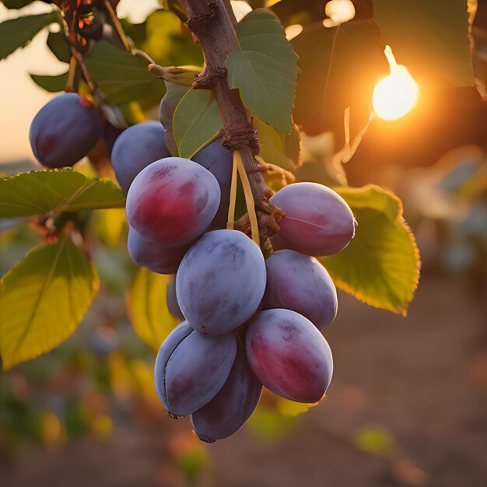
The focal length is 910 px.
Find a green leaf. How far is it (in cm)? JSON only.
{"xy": [377, 251], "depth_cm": 44.3}
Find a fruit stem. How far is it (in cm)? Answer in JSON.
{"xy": [232, 195], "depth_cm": 37.1}
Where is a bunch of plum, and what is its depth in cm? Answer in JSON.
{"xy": [227, 282], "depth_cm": 34.9}
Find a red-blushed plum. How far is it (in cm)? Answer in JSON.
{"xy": [220, 282], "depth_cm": 35.1}
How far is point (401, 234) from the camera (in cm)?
44.2
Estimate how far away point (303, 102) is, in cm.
41.6
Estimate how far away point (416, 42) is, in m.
0.385
